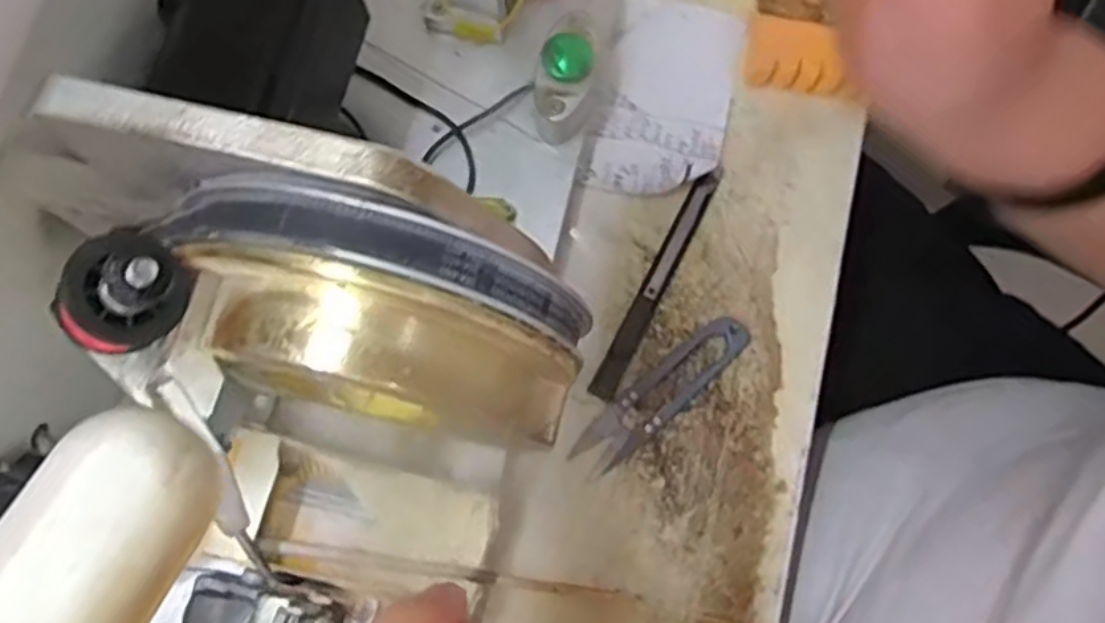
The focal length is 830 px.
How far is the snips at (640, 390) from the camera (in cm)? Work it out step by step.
Edge pixels: (572, 458), (740, 322)
Actual span parallel to the image plane ≈ 10.0 cm
Span in the image = √((740 - 572)² + (458 - 322)²) = 216 px
Depth = focal length × actual span / span in the image = 830 × 10.0 / 216 = 38.4 cm
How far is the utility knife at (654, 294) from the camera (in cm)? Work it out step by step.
Edge pixels: (711, 170), (598, 398)
Actual span parallel to the image plane ≈ 12.2 cm
Span in the image = √((711 - 598)² + (398 - 170)²) = 254 px
Depth = focal length × actual span / span in the image = 830 × 12.2 / 254 = 39.9 cm
